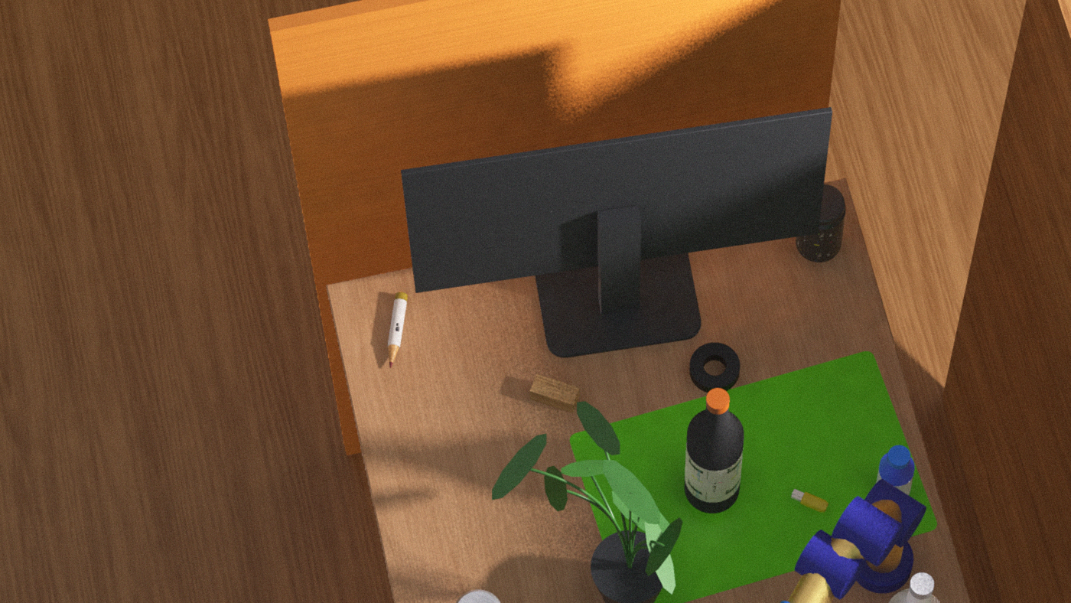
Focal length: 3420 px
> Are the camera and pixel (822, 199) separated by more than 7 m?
no
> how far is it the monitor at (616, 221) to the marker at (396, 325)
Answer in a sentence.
The direct distance between the monitor at (616, 221) and the marker at (396, 325) works out to 0.41 m.
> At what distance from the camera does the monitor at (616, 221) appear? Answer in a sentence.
The range from the camera to the monitor at (616, 221) is 4.58 m.
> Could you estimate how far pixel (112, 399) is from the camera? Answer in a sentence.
The camera is separated from pixel (112, 399) by 5.79 m.
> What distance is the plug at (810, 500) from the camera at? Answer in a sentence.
The image puts the plug at (810, 500) at a depth of 4.68 m.
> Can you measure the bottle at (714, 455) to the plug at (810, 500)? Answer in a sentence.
The bottle at (714, 455) and the plug at (810, 500) sit about 0.23 m from each other.
